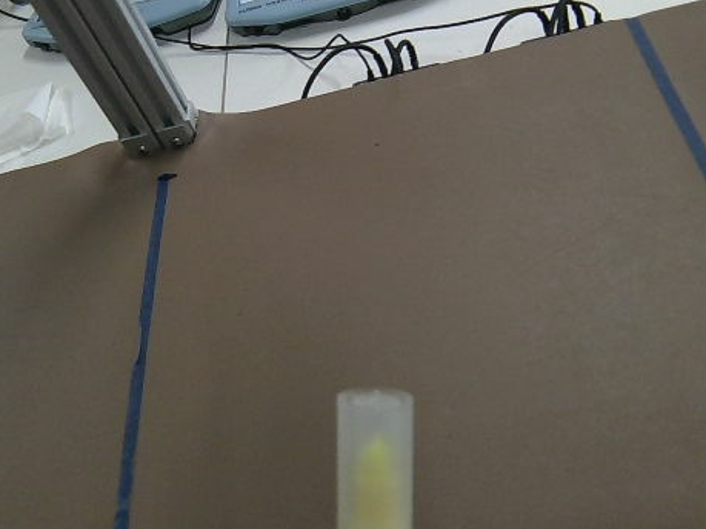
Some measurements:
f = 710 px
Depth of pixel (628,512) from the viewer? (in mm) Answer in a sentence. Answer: The depth of pixel (628,512) is 367mm.
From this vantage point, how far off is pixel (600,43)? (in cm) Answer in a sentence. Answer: Pixel (600,43) lies at roughly 56.9cm from the camera.
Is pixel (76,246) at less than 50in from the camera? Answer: Yes
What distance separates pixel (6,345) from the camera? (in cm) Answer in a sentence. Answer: Pixel (6,345) is at a depth of 53.1cm.
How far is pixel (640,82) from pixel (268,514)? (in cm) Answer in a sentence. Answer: The actual distance between pixel (640,82) and pixel (268,514) is close to 40.2cm.
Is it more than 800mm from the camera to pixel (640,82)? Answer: No
